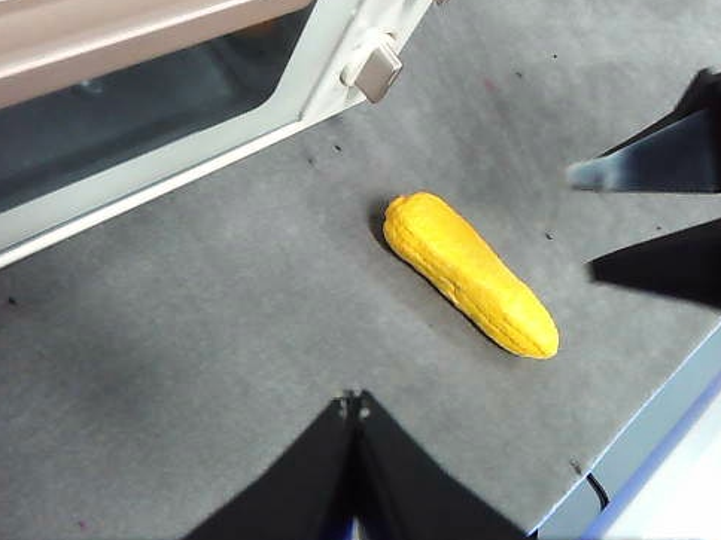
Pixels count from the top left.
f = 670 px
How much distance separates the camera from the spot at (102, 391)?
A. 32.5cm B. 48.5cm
A
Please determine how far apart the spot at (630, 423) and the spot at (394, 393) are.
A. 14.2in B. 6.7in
B
